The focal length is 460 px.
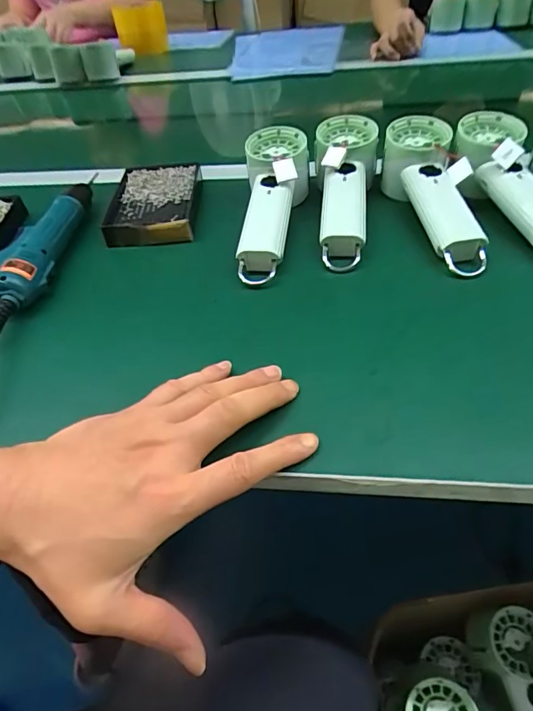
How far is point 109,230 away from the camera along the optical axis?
0.460 m

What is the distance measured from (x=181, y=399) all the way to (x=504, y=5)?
43.75 inches

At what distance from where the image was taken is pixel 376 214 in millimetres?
474

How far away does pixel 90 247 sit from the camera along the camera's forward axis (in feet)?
1.513

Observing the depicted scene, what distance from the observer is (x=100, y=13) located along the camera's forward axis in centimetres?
116.7

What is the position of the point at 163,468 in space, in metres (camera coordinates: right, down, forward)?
(-0.056, 0.062, 0.253)

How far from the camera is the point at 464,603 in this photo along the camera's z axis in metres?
0.515

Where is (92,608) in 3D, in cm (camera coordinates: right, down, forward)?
(-8.6, 12.4, 22.7)

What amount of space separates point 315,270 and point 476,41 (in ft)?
2.935

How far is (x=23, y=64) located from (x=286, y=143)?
0.837m

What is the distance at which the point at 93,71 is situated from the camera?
874mm

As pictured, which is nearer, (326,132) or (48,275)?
(48,275)

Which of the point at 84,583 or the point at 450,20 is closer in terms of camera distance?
the point at 84,583

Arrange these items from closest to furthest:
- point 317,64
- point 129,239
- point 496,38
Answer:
1. point 129,239
2. point 317,64
3. point 496,38

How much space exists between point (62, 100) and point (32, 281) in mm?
760

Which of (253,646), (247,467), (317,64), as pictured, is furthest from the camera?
(317,64)

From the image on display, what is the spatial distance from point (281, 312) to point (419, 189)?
183 millimetres

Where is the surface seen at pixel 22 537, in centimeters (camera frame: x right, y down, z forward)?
(-12.2, 9.1, 23.2)

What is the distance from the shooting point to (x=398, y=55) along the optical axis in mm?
838

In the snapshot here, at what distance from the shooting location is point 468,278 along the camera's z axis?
395mm

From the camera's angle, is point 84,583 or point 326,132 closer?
point 84,583

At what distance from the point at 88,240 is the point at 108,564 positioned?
0.330 metres

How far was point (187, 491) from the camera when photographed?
0.248 metres
